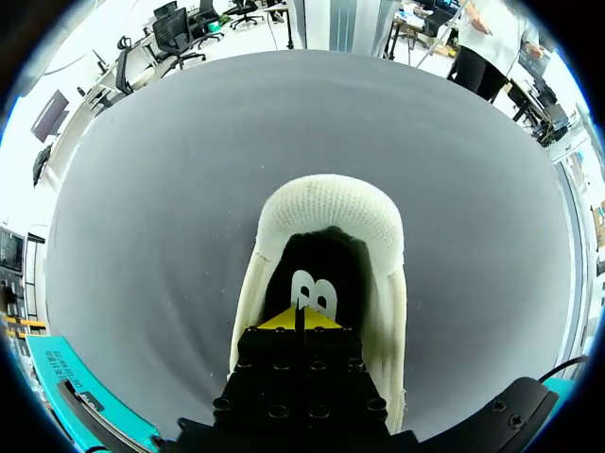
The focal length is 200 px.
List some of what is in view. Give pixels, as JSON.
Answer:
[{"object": "white sneaker", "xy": [326, 212]}]

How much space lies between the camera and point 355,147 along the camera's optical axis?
0.189 metres

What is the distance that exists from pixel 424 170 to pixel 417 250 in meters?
0.091

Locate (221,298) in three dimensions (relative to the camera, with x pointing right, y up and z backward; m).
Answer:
(-0.068, -0.058, -0.157)

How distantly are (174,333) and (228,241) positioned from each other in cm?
11.2

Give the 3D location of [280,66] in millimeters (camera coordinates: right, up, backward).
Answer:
(-33, 269, -242)

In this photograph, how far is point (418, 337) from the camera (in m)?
0.138

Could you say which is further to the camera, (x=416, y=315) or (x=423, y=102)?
(x=423, y=102)

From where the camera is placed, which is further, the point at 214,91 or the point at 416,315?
the point at 214,91

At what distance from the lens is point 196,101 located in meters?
0.231

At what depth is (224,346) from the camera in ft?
0.479

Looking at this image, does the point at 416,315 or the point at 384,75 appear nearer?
the point at 416,315

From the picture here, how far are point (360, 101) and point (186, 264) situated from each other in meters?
0.275

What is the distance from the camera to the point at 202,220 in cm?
17.6

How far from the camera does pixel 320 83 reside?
0.222m

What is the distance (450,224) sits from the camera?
0.162m

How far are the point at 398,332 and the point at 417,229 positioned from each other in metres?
0.120

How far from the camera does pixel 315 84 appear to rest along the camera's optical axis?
222 millimetres
